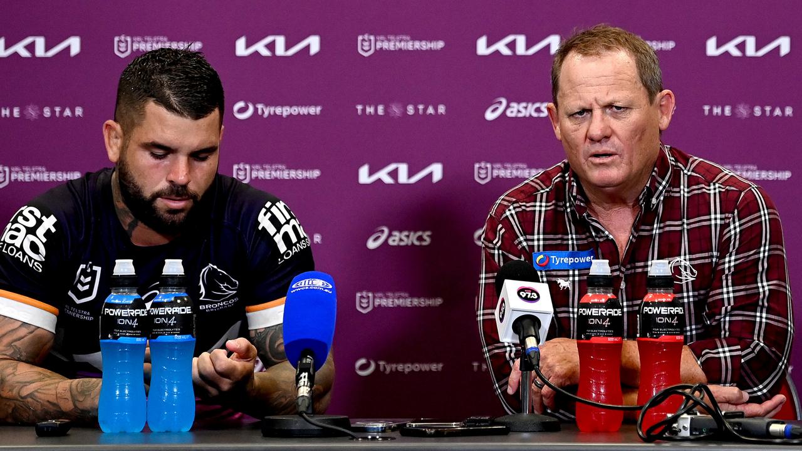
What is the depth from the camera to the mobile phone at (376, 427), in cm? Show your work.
Opposite edges: (352, 421), (409, 421)
Real size across the view ~ 7.5 cm
Apparent size = 409 - 352 = 57 px
Focal length ~ 2120 px
Depth = focal length * real size / apparent size = 2120 * 7.5 / 57 = 278.9 cm
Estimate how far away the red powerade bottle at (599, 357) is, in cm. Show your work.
Opposite edges: (599, 260), (599, 432)
Real size across the view ~ 22.8 cm
Apparent size = 432 - 260 = 172 px
Depth = focal length * real size / apparent size = 2120 * 22.8 / 172 = 281.0 cm
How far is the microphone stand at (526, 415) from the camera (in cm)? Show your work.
Opposite edges: (521, 352), (559, 430)
Real size across the view ~ 11.3 cm
Apparent size = sqrt((559 - 521)**2 + (430 - 352)**2) = 87 px
Depth = focal length * real size / apparent size = 2120 * 11.3 / 87 = 275.4 cm
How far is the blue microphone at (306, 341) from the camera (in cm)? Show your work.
Opposite edges: (310, 271), (310, 413)
Real size across the view ~ 18.2 cm
Apparent size = 413 - 271 = 142 px
Depth = focal length * real size / apparent size = 2120 * 18.2 / 142 = 271.7 cm
